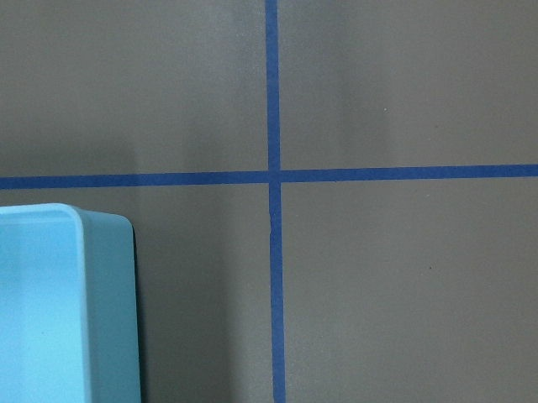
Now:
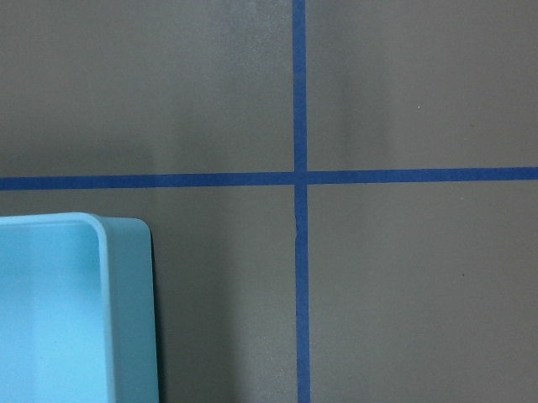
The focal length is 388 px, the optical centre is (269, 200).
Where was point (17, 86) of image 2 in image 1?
[9, 93]
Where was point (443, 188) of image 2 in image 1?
[409, 185]
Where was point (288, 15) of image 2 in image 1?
[262, 25]
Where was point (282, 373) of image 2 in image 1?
[258, 363]
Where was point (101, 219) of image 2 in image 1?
[79, 210]
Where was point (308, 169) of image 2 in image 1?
[282, 168]
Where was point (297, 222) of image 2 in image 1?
[271, 218]
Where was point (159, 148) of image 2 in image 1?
[141, 149]
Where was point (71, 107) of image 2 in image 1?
[60, 112]
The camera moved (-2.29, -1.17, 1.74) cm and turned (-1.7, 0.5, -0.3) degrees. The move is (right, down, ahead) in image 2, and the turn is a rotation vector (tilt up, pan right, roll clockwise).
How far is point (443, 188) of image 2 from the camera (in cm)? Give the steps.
Same point in image 1: (409, 185)
Lens distortion: small
Without the rotation = (409, 185) rotated by (1.7, -0.5, 0.3) degrees = (406, 174)
Disparity in x = 406 - 443 = -37 px
Pixels from centre = 406 - 269 = 137 px
Depth = (focal length * move right - pixels from centre * move ahead) / disparity = (388 * (-2.29) - 137 * 1.74) / (-37) = (-888.52 - 238.38) / (-37) = -1126.9 / (-37) = 30.5 cm
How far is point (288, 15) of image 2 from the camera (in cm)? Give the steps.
Same point in image 1: (262, 25)
Lens distortion: small
Without the rotation = (262, 25) rotated by (1.7, -0.5, 0.3) degrees = (259, 11)
Disparity in x = 259 - 288 = -29 px
Pixels from centre = 259 - 269 = -10 px
Depth = (focal length * move right - pixels from centre * move ahead) / disparity = (388 * (-2.29) - (-10) * 1.74) / (-29) = (-888.52 - (-17.4)) / (-29) = -871.12 / (-29) = 30.0 cm
